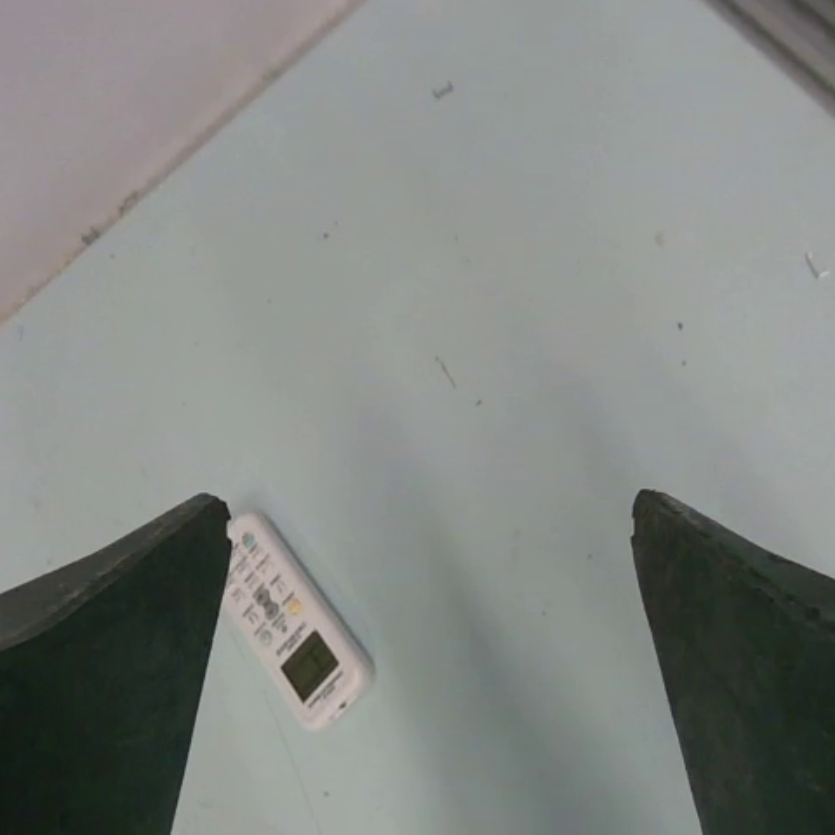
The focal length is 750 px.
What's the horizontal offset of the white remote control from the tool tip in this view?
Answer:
Roughly 8.5 centimetres left for the white remote control.
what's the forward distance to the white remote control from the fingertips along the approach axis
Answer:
Something like 10.6 centimetres.
